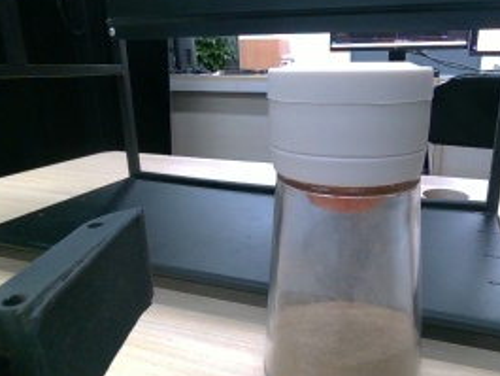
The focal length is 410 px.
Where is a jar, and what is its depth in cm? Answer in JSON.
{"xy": [348, 246], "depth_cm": 14.2}
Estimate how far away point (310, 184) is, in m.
0.136
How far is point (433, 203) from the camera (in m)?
0.403
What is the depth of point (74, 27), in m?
1.456
